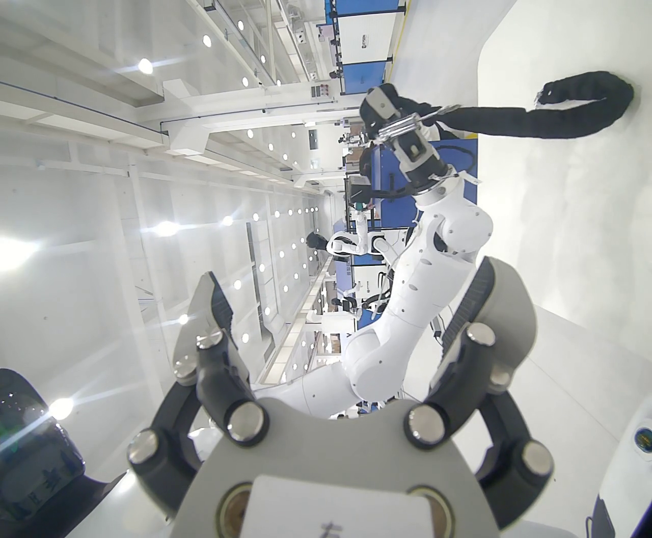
estimated depth of point (159, 299): 4.76m
real distance point (272, 204) to point (192, 208): 2.56m
distance from camera to point (319, 216): 8.31m
Euclidean distance point (411, 55) to point (255, 212): 5.36m
point (192, 208) range from camera: 5.60m
point (411, 55) range from camera: 3.36m
closest between point (255, 212) and point (386, 25): point (386, 25)
